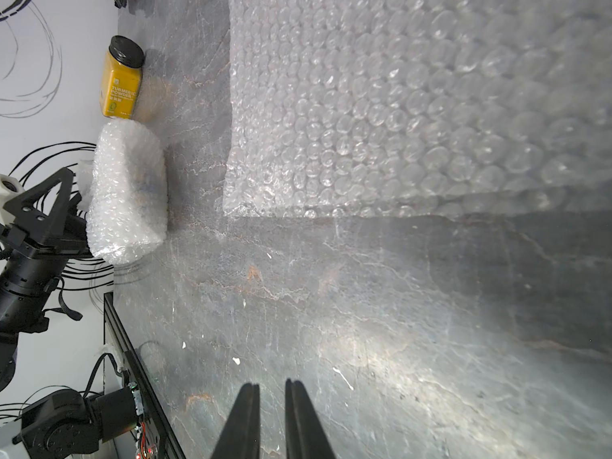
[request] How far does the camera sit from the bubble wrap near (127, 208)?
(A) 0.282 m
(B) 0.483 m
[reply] A
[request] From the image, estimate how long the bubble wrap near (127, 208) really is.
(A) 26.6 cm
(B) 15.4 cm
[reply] B
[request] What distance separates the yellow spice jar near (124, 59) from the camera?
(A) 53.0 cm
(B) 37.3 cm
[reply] B
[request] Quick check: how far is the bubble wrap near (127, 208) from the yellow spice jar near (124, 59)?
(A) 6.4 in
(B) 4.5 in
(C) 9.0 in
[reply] C
